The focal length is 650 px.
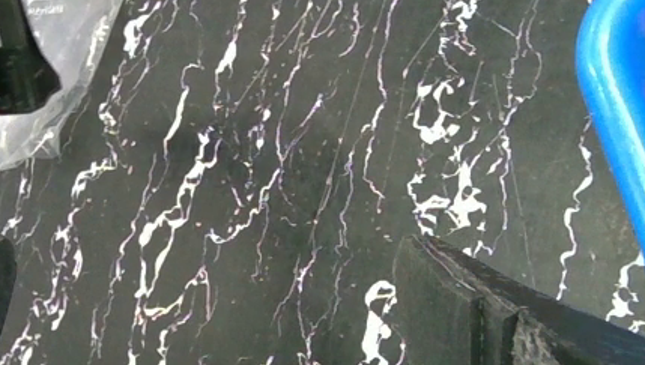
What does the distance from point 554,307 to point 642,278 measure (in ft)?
0.931

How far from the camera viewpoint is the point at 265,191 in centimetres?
48.2

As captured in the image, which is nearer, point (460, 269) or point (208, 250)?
point (460, 269)

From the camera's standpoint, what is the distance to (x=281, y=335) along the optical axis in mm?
452

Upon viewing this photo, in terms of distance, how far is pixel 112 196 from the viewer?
1.849 ft

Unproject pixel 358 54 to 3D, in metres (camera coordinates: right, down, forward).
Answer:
(0.024, -0.090, 0.464)

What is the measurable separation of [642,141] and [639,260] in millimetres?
130

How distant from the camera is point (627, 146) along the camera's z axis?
25.0 cm

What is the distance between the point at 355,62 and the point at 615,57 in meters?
0.227

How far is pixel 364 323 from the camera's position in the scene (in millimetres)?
424

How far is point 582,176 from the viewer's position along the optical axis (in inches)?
14.86

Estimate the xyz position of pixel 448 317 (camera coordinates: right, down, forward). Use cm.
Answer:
(2.2, 2.4, 11.9)

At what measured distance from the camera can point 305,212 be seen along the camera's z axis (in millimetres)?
461

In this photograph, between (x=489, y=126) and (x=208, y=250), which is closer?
(x=489, y=126)

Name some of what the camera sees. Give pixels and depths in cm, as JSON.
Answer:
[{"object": "zip-top bag", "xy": [68, 0], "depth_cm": 65.3}]

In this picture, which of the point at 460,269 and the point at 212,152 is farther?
the point at 212,152

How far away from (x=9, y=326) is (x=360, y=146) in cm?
39.9

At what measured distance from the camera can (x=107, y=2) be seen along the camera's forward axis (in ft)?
2.029
